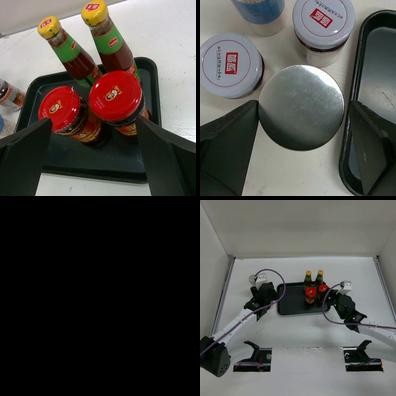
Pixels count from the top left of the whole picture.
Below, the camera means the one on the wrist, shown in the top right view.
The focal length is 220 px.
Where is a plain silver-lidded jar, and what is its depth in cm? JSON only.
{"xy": [301, 107], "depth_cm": 14.6}
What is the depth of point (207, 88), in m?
0.198
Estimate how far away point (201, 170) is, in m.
0.075
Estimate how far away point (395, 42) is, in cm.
30.8
